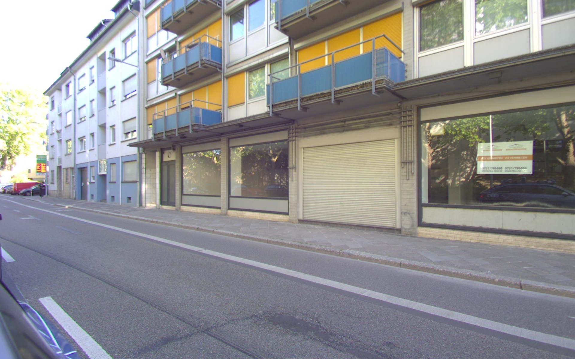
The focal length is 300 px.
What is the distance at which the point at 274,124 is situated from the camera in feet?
36.7

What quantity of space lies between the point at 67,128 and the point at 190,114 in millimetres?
26150

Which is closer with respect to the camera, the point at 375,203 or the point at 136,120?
the point at 375,203

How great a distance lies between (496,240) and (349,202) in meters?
3.76

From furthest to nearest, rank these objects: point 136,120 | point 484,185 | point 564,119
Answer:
point 136,120, point 484,185, point 564,119

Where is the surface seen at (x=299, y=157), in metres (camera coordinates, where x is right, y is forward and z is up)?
(0.59, 10.48, 0.70)

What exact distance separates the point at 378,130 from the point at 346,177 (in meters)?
1.66

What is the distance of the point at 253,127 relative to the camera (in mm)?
11758

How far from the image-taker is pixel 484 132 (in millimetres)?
11737

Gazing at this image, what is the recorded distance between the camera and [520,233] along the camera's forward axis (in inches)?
254

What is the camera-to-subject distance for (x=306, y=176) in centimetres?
1026

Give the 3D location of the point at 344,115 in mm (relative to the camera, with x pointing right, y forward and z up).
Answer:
(1901, 9187, 1873)

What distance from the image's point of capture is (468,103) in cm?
706

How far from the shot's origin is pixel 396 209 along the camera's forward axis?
8.19 metres

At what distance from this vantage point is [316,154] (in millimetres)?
10006

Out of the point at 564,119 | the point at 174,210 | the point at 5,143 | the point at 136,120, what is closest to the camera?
the point at 564,119

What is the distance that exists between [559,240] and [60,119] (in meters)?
42.8

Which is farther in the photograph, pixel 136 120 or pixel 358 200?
pixel 136 120

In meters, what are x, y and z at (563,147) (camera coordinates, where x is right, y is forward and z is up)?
(12.76, 13.59, 1.39)

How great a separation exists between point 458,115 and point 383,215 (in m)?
3.14

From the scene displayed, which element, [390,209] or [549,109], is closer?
[549,109]

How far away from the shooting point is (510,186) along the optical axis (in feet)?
58.0

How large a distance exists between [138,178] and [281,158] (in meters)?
9.54
